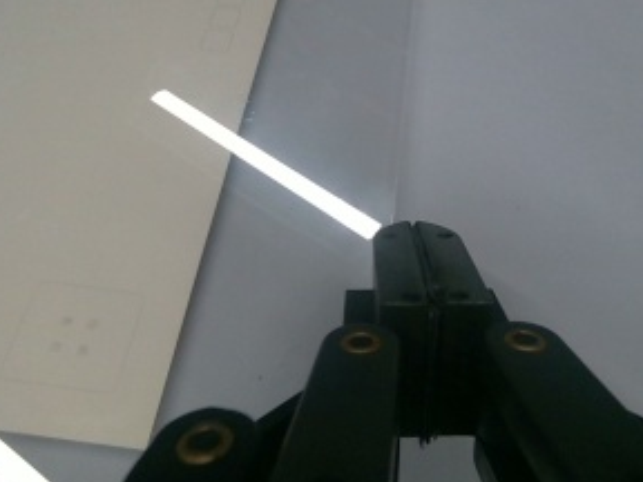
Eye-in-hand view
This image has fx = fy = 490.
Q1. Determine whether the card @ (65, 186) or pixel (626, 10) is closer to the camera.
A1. The card @ (65, 186)

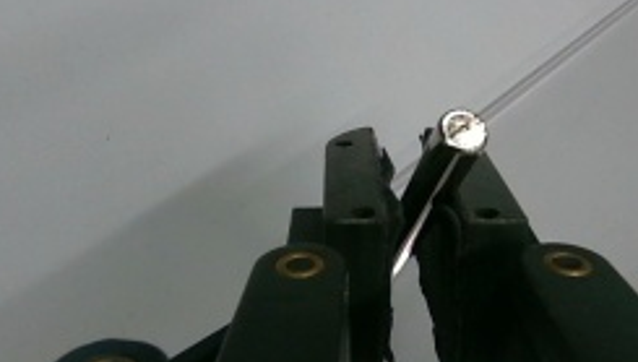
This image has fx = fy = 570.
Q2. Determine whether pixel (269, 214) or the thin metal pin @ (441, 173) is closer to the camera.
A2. The thin metal pin @ (441, 173)

